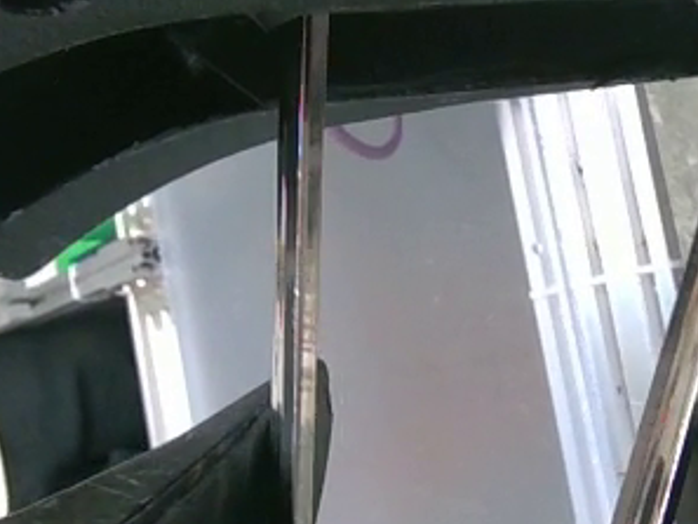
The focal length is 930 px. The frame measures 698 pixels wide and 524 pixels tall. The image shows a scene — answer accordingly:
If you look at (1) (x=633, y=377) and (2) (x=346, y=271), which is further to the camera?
(2) (x=346, y=271)

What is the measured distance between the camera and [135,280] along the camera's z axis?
2.751 feet

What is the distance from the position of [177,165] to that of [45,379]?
996mm

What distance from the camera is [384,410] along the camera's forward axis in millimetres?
589

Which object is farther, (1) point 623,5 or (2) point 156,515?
(1) point 623,5

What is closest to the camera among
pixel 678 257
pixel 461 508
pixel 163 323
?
pixel 678 257

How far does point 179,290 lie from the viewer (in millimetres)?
805

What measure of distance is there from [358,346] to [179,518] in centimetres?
51.5

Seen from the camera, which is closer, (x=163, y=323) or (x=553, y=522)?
(x=553, y=522)

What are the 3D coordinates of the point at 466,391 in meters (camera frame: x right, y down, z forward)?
(0.068, 0.074, 0.527)

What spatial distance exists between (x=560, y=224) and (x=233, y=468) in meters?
0.380

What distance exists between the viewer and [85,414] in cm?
108.2

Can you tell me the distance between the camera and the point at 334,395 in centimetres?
63.0

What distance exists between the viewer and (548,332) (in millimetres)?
475

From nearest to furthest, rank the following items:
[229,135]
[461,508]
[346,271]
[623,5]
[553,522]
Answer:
[623,5], [229,135], [553,522], [461,508], [346,271]

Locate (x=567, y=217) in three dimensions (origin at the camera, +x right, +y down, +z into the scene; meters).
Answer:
(0.111, -0.023, 0.460)

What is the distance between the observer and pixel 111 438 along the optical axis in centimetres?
108.4

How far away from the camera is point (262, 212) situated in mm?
695

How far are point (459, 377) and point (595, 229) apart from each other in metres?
0.132

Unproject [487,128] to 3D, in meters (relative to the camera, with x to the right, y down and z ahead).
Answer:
(0.076, -0.073, 0.501)

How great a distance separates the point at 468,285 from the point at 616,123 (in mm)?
134

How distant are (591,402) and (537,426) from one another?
4.1cm

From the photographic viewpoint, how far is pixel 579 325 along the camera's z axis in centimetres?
45.8
